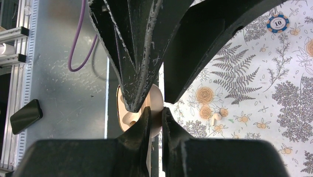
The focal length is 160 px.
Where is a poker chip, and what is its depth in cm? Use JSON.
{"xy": [277, 22], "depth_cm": 33.8}
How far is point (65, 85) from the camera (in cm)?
52.2
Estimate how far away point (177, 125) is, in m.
0.096
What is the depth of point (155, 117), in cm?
11.3
